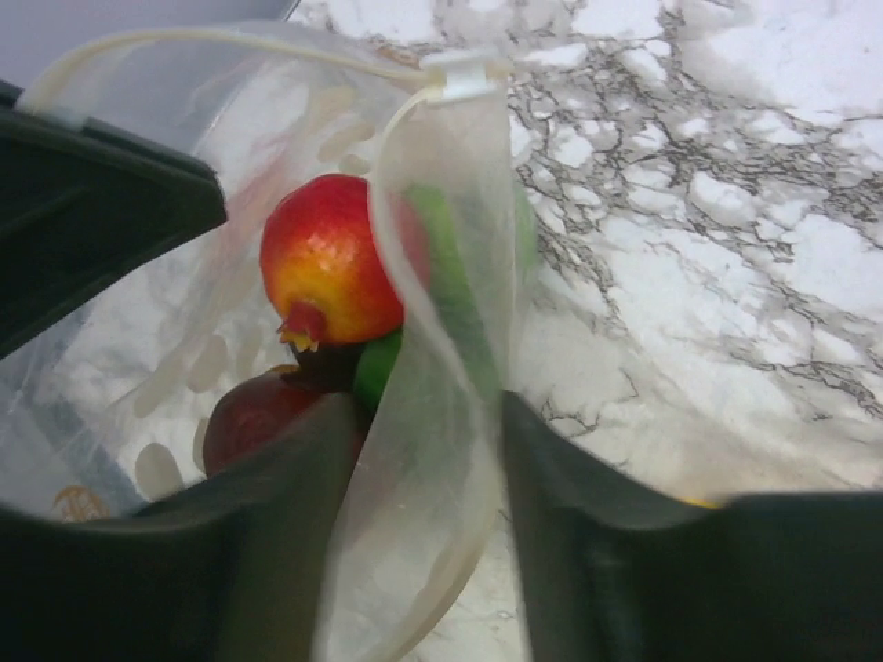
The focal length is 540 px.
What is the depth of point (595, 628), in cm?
6.3
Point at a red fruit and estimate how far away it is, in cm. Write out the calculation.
Location: (326, 283)
Opposite edges: (302, 187), (346, 343)
Size in pixels = √((346 - 302)² + (343 - 187)²) = 162 px
Real size ≈ 6.6 cm
Distance = focal length · real size / size in pixels = 540 · 6.6 / 162 = 22.0 cm
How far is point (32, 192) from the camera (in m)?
0.118
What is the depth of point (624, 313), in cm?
29.9
